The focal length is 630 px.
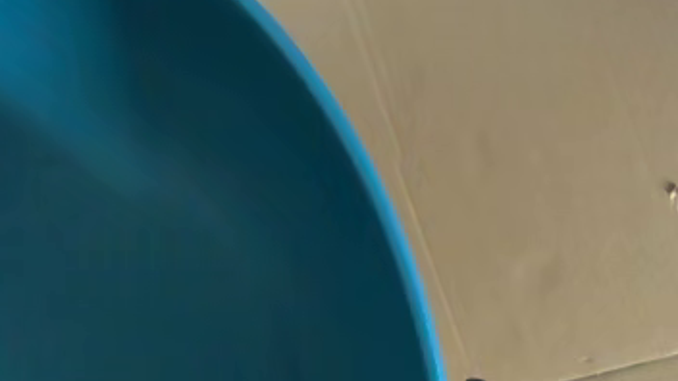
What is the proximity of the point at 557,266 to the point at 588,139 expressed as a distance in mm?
99

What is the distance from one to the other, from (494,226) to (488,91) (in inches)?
4.14

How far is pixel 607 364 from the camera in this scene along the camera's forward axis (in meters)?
0.442

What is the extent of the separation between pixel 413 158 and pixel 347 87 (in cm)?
8.6

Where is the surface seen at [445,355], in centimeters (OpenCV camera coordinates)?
(9.0, 13.7, 51.1)

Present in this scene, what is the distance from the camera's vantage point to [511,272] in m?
0.476

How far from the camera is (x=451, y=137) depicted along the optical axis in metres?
0.494

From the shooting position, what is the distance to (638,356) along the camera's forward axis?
0.430m

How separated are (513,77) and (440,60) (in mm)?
62

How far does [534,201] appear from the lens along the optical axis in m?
0.463

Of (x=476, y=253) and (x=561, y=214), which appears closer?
(x=561, y=214)

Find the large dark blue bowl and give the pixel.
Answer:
(89, 249)

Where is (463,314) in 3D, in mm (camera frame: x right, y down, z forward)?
(103, 101, 500)

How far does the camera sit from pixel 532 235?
465 millimetres

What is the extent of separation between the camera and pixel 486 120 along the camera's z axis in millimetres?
478

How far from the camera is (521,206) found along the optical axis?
0.468 meters

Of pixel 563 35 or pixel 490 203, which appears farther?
pixel 490 203
